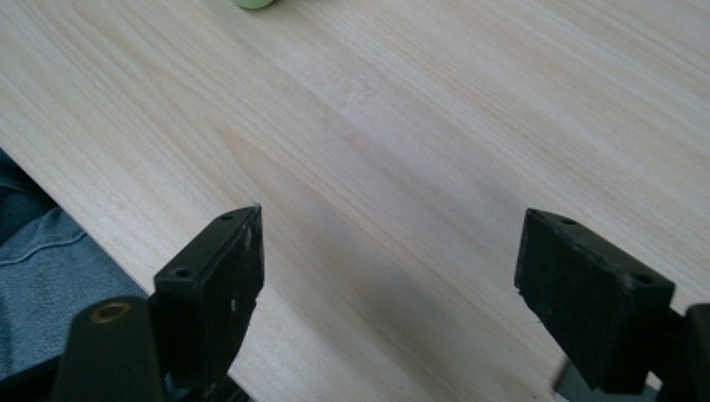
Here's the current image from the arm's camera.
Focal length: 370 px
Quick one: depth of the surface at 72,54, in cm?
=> 16.9 cm
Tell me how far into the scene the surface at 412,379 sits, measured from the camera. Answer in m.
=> 0.135 m
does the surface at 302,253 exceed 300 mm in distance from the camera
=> no
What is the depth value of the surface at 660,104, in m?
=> 0.156 m
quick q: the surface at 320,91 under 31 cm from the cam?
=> yes
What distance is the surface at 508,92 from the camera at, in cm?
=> 15.9 cm
